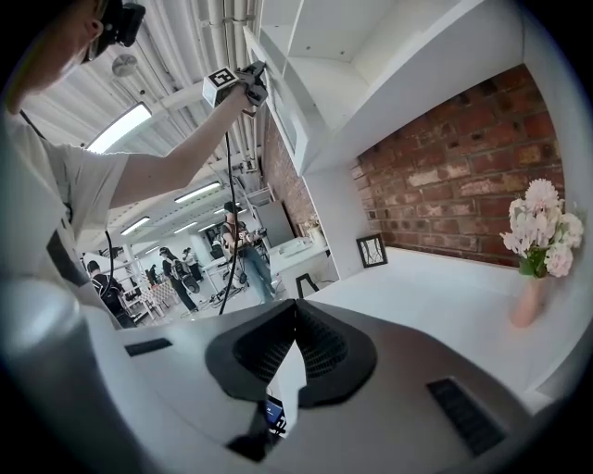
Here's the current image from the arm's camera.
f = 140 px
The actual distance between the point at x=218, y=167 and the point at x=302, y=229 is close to 2.47 meters.
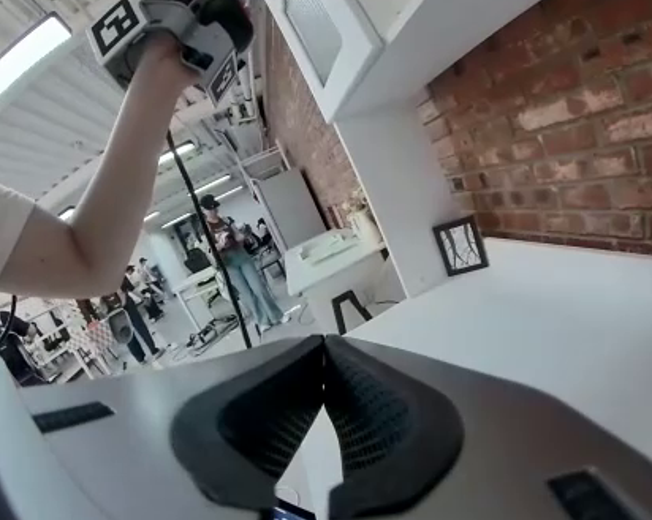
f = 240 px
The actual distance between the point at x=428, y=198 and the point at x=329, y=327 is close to 0.86 meters.
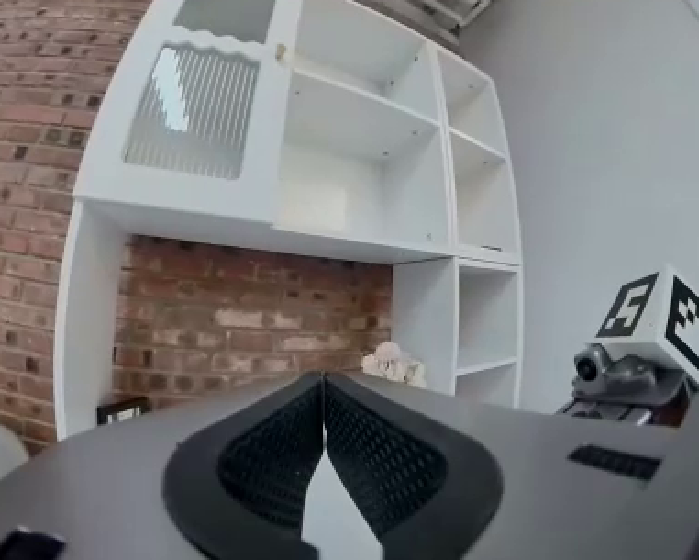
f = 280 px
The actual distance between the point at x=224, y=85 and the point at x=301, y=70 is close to 0.17 meters.
